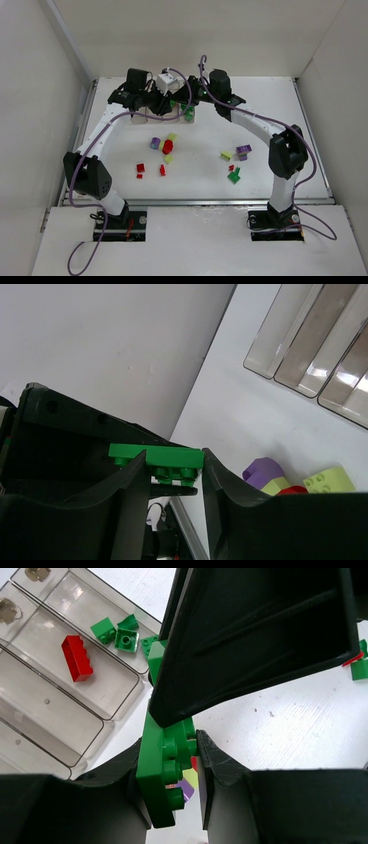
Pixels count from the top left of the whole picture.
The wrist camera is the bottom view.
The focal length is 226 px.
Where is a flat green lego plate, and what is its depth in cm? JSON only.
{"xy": [156, 781], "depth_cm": 8.3}
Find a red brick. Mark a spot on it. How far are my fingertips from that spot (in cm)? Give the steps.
Where the fingertips would meet: pixel (176, 733), depth ≈ 14.9 cm
Red brick: pixel (76, 659), depth ≈ 33.1 cm
Forward = object depth − fingertip depth = 33.1 − 14.9 = 18.2 cm
Right of the fingertips ≈ -15.5 cm
Down from the fingertips ≈ -9.0 cm
Total distance = √(forward² + right² + down²) = √(18.2² + (-15.5)² + (-9.0)²) = 25.5 cm
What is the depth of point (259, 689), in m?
0.089
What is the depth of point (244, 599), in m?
0.077
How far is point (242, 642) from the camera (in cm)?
8.4
